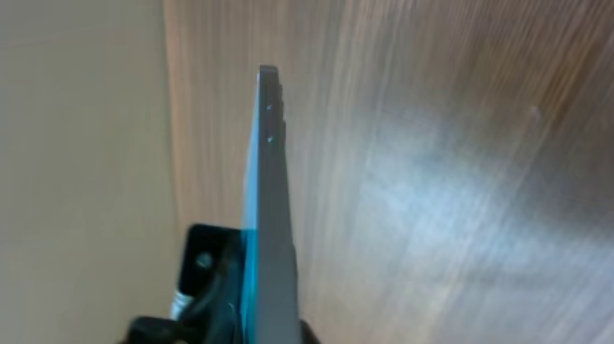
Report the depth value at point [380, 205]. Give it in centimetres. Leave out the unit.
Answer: 37.7
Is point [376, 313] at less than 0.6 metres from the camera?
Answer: Yes
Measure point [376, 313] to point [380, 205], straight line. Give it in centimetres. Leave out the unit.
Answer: 12.4
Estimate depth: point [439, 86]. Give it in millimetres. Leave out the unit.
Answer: 300
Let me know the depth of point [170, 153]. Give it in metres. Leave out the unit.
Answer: 0.588
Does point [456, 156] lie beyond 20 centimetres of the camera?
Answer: Yes
